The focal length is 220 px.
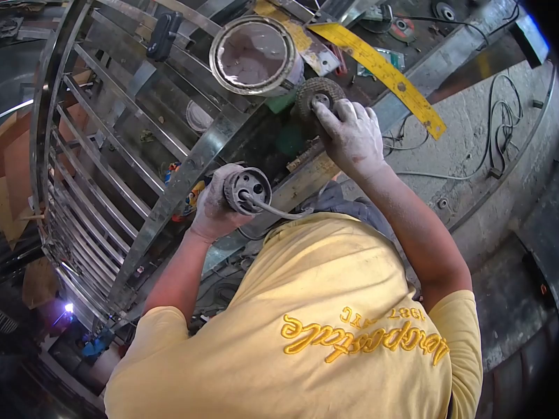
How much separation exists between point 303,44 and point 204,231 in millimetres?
351

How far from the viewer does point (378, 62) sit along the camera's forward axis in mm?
269

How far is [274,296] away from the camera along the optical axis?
22.7 centimetres

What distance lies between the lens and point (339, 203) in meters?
0.481

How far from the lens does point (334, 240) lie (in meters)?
0.297

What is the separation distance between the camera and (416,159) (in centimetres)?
101.0

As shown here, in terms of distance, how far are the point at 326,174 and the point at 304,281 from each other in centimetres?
21.2

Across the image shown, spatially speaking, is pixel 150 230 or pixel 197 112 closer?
pixel 197 112

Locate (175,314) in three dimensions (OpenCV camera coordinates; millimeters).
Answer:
(-152, 162, 272)

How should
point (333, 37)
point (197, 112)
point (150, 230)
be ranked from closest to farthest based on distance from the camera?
point (333, 37) < point (197, 112) < point (150, 230)

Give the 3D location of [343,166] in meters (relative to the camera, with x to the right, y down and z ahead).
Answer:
(0.096, -0.064, 0.309)

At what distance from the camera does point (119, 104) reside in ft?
1.436

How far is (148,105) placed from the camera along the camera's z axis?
43.00 inches

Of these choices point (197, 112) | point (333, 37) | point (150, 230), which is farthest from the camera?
point (150, 230)

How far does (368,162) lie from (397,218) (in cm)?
9.3

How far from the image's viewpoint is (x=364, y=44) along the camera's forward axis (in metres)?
0.257

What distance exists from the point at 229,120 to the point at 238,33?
6.94 inches

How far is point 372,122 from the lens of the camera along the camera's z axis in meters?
0.289

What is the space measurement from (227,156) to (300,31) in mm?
341

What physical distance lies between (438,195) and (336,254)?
1249 mm

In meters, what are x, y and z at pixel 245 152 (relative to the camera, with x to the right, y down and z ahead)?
(-0.078, -0.136, 0.493)

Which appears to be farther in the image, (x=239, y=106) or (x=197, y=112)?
(x=197, y=112)
